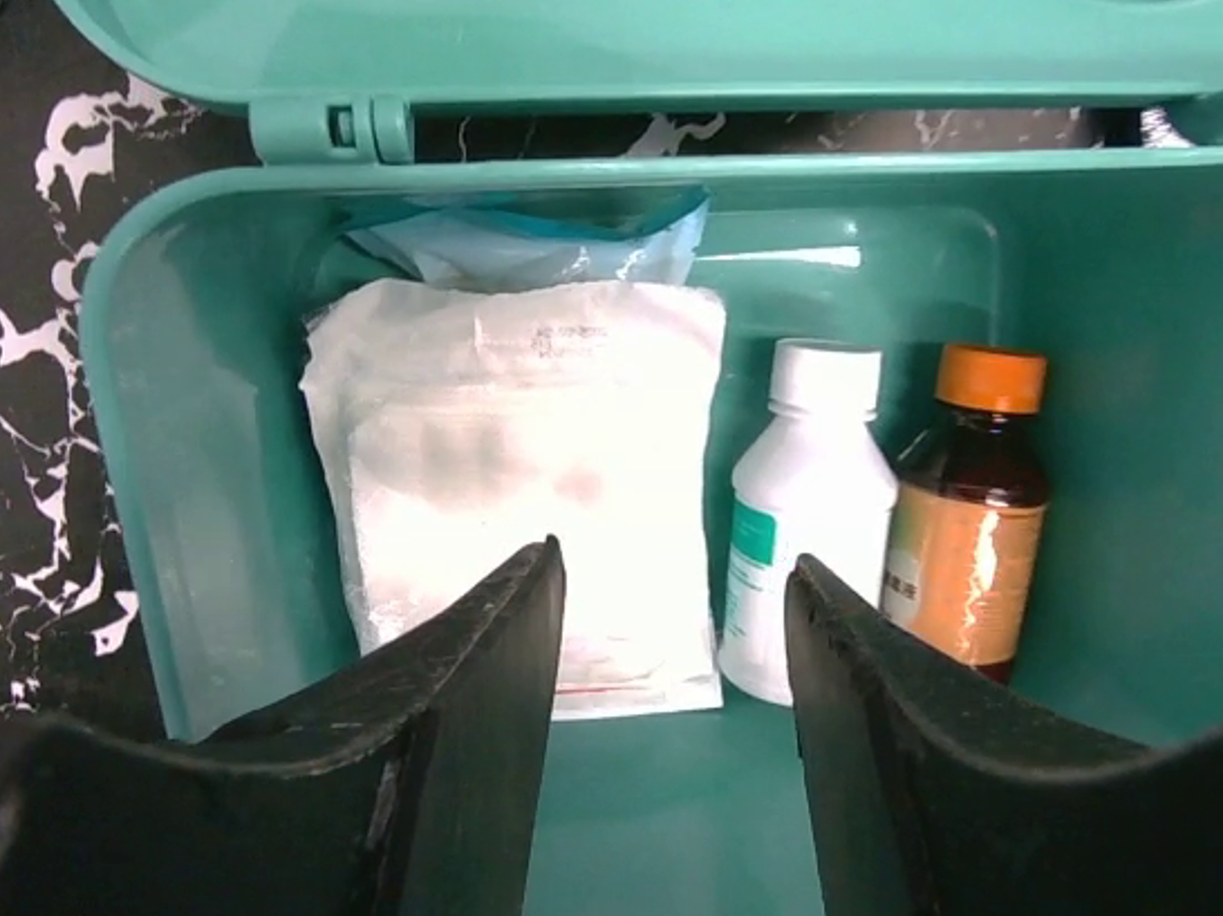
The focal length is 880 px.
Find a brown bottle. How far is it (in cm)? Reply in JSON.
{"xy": [973, 502], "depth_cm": 24.5}
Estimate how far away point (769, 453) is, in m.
0.240
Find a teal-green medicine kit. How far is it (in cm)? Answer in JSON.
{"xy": [1206, 294], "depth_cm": 19.5}
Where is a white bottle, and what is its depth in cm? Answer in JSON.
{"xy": [814, 484], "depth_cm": 23.4}
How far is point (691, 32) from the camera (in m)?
0.137
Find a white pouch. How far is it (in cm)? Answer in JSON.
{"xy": [484, 424], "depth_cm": 20.3}
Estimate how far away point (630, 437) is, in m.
0.210
